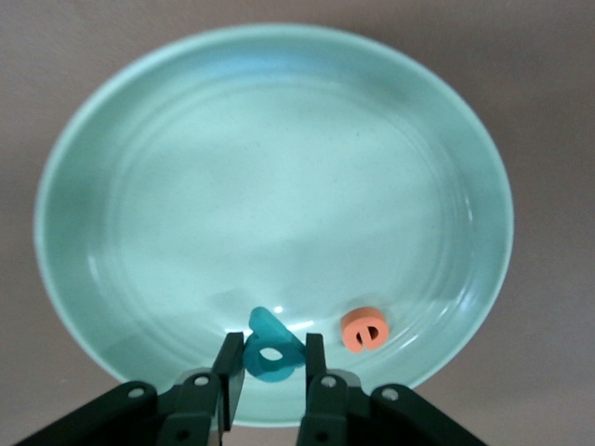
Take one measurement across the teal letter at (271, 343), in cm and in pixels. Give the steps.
True span ≈ 2.3 cm
Edge pixels: (246, 370), (286, 329)
Apparent span = √((286 - 246)² + (370 - 329)²) = 57 px
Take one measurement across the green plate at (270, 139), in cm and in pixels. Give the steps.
True span ≈ 18.3 cm
Edge pixels: (35, 206), (512, 210)
Apparent span = √((512 - 35)² + (210 - 206)²) = 477 px
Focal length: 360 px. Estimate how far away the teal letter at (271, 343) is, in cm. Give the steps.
Depth = focal length × true span / apparent span = 360 × 2.3 / 57 = 14.5 cm
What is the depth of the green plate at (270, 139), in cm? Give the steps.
Depth = focal length × true span / apparent span = 360 × 18.3 / 477 = 13.8 cm
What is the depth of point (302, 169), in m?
0.155
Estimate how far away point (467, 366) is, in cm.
22.4
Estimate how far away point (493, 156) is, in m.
0.133
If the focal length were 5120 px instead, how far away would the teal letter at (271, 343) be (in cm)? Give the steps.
Depth = focal length × true span / apparent span = 5120 × 2.3 / 57 = 206.6 cm
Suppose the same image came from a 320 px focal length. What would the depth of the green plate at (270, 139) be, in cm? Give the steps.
Depth = focal length × true span / apparent span = 320 × 18.3 / 477 = 12.3 cm
